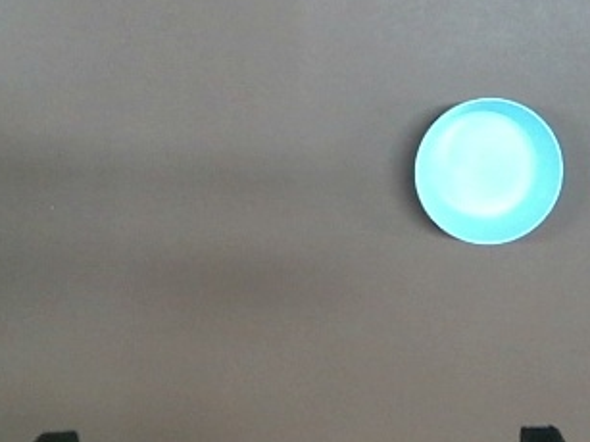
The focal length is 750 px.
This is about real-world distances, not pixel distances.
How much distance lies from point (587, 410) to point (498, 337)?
10.5 cm

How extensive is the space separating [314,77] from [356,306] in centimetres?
20.3

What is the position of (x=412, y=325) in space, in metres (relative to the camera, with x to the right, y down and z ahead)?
(0.105, 0.092, 0.660)

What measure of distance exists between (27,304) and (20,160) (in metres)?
0.13

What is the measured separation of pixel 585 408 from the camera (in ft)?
2.16

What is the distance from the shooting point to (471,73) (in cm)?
61.3

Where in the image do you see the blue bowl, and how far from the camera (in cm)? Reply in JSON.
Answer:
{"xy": [492, 175], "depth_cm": 61.5}

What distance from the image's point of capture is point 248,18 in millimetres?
623

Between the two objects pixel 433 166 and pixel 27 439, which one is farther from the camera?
pixel 27 439

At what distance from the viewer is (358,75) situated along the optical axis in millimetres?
624

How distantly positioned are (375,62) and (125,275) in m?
0.29

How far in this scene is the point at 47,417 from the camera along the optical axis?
713 millimetres

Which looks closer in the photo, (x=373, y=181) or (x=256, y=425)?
(x=373, y=181)

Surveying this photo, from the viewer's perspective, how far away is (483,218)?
0.62 m

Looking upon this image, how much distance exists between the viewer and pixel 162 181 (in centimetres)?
65.9

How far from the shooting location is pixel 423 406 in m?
0.67

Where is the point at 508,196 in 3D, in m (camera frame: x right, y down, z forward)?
(0.180, -0.020, 0.615)

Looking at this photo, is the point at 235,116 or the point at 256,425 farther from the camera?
the point at 256,425
